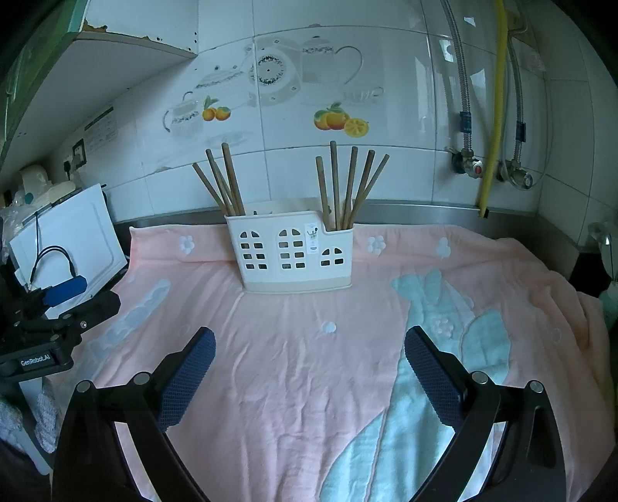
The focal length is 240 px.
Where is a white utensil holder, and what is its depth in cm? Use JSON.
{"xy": [284, 248], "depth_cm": 35.9}
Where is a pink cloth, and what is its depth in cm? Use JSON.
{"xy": [288, 391], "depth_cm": 24.6}
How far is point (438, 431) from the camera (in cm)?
16.8
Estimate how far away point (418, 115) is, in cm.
34.2
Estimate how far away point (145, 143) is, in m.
0.419
